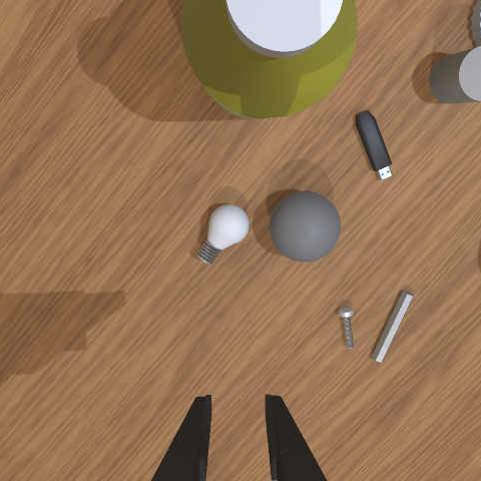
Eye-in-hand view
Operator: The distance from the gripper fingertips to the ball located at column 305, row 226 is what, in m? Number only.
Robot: 0.141
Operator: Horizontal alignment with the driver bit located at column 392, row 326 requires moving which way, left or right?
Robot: right
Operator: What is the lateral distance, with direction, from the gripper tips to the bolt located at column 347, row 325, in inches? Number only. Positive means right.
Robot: 2.8
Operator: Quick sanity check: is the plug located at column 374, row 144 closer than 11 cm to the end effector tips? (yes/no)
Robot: No
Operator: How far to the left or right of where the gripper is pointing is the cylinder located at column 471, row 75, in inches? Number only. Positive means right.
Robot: 4.8
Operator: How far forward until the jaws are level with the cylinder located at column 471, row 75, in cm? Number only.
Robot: 13.3
